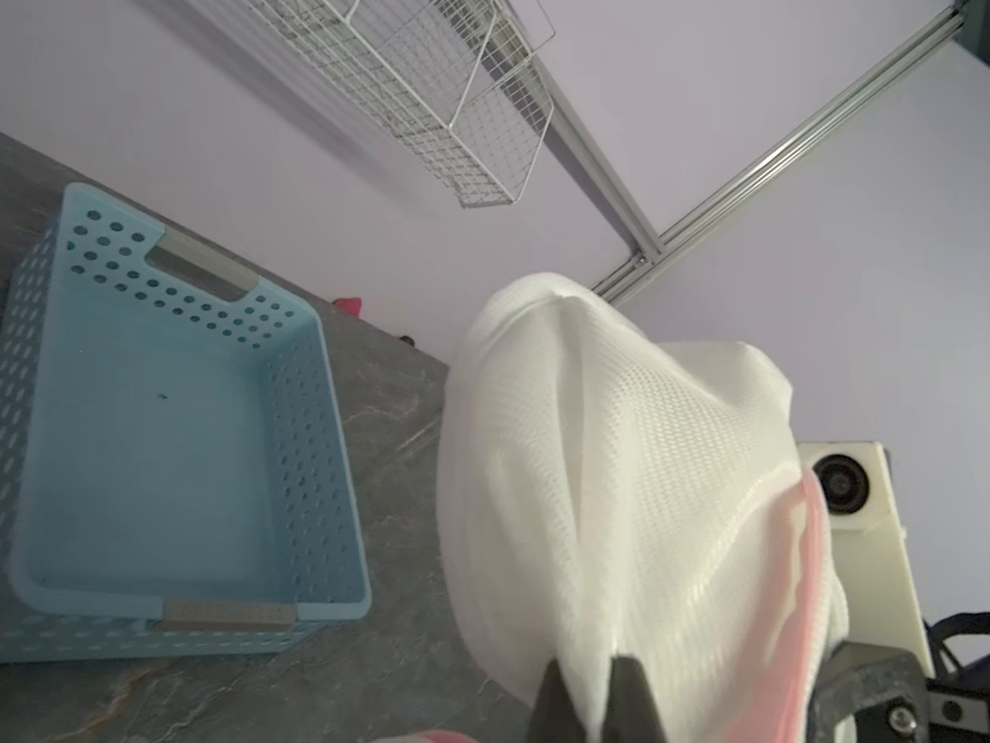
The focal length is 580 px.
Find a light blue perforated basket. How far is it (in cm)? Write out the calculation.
Position in the image: (158, 514)
Opposite edges: (139, 211), (155, 655)
Size in pixels = sqrt((155 - 139)^2 + (655 - 211)^2) = 444 px
Actual size ≈ 29.5 cm
Depth = focal length * actual size / size in pixels = 580 * 29.5 / 444 = 38.5 cm
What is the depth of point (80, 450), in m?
0.384
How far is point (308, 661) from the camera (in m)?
0.444
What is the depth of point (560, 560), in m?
0.088
